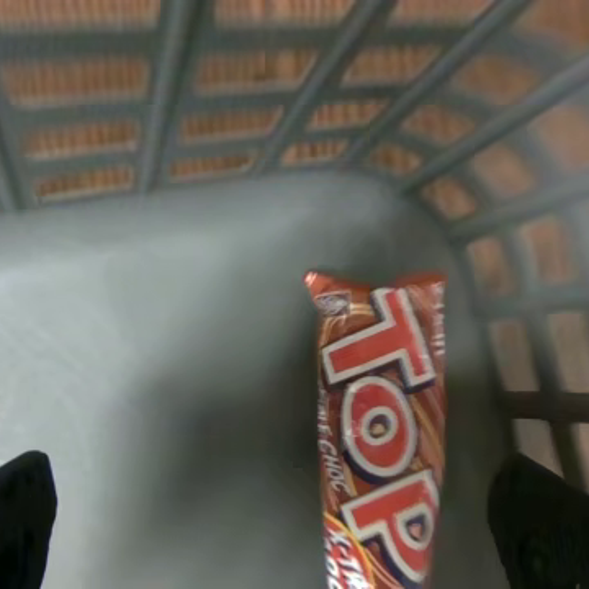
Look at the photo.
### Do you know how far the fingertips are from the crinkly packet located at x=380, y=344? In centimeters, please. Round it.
8 cm

